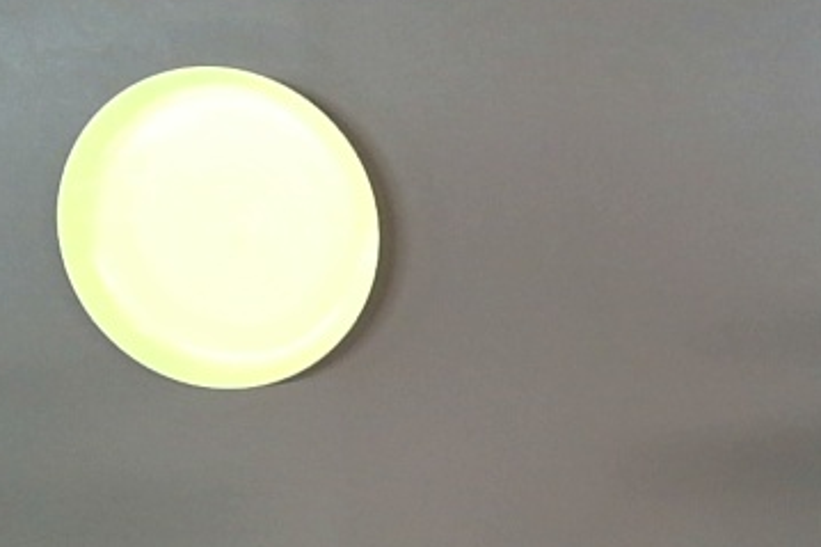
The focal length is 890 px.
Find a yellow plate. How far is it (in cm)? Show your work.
Pixel: (218, 216)
Edge pixels: (58, 227), (378, 227)
Size in pixels = 378 - 58 = 320 px
Actual size: about 18.6 cm
Depth = focal length * actual size / size in pixels = 890 * 18.6 / 320 = 51.7 cm
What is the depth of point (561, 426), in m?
0.551
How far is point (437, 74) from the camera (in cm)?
50.9
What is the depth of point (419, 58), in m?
0.507
